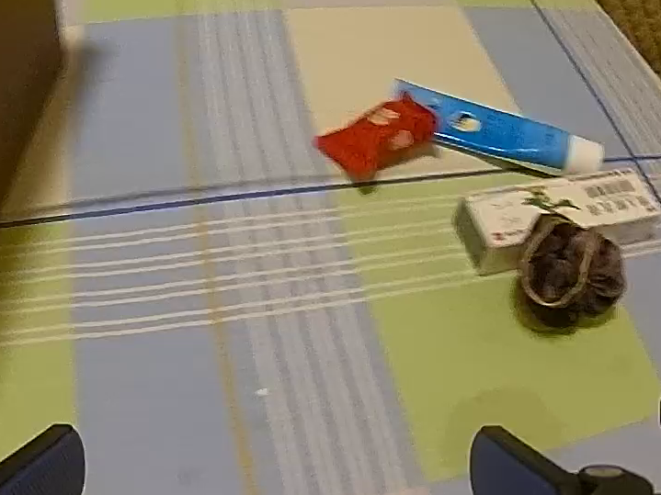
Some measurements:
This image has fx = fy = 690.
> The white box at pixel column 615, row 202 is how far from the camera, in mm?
365mm
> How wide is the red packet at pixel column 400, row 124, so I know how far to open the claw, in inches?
1.3in
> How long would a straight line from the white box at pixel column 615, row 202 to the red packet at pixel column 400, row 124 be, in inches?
5.3in
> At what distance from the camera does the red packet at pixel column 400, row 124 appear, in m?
0.380m
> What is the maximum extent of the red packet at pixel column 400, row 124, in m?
0.064m
